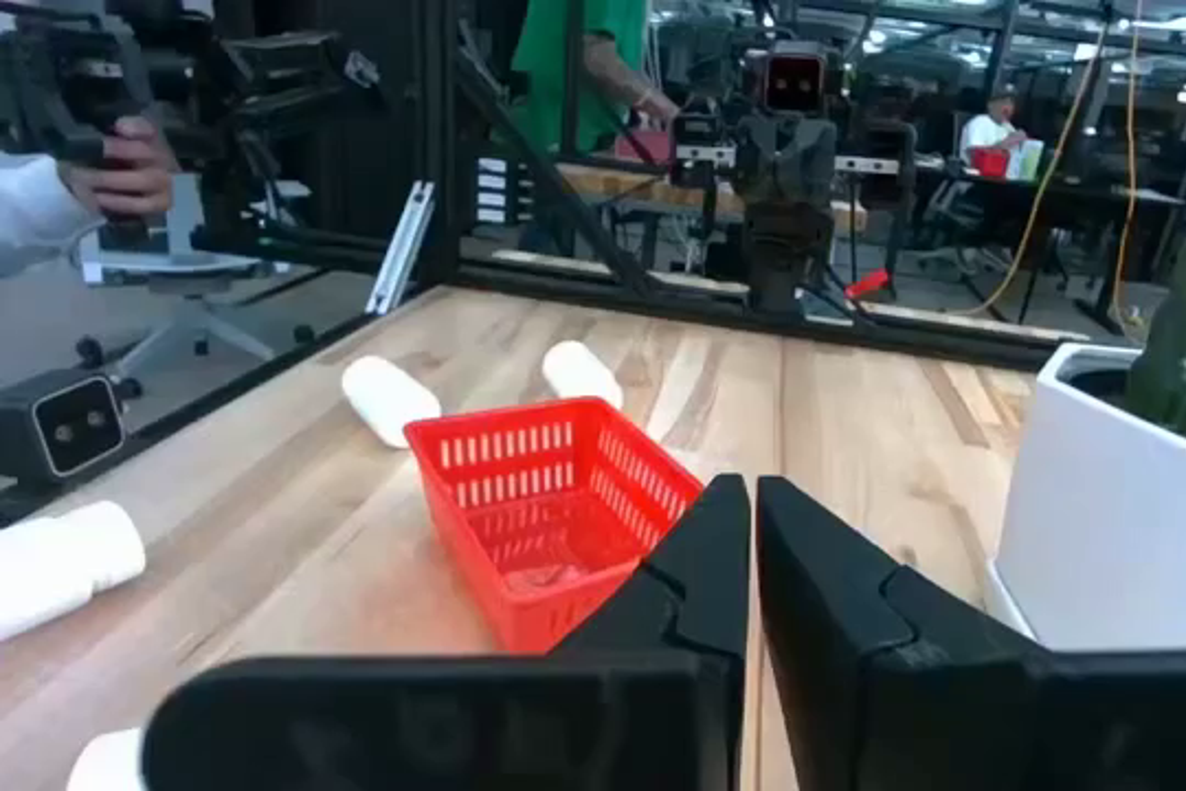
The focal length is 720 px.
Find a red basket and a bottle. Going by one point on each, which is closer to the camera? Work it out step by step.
Red basket: pixel (558, 493), depth ≈ 41.6 cm
Bottle: pixel (75, 552), depth ≈ 28.3 cm
Comparison: 28.3 < 41.6
Answer: bottle
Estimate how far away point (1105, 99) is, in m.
4.01
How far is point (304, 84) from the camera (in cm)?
82.8
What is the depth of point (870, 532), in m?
0.43
